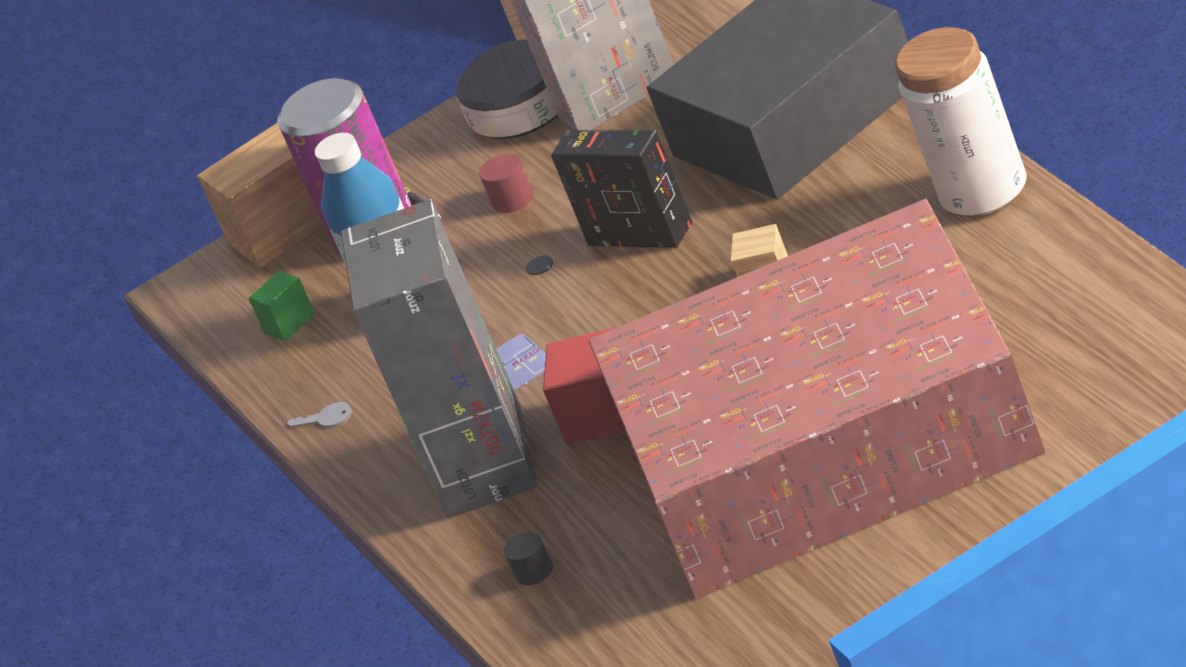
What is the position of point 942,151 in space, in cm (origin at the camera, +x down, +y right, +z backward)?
(-12.6, 24.2, -352.4)

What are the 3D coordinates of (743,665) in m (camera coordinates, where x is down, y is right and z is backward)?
(0.213, 0.097, -3.267)

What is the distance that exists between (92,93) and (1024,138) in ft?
3.94

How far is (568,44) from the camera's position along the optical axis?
376.0cm

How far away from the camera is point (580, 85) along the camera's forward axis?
3781 millimetres

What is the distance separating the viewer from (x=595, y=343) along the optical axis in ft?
11.29

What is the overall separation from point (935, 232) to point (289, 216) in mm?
597

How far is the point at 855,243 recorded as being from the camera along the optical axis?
3.43m

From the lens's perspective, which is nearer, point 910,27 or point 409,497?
point 409,497

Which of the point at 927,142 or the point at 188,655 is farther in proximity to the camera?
the point at 188,655

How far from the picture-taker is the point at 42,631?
16.506ft

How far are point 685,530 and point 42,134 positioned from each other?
2.58 meters

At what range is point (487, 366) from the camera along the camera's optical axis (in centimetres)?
343.8

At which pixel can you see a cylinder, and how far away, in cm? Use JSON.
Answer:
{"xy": [506, 182], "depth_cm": 373.7}

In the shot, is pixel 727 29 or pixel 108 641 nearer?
pixel 727 29

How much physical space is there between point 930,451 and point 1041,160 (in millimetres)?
1820

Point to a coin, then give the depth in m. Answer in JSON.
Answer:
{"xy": [539, 265], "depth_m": 3.684}

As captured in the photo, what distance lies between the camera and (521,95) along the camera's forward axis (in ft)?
12.49

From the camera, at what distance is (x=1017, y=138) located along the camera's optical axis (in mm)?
5144
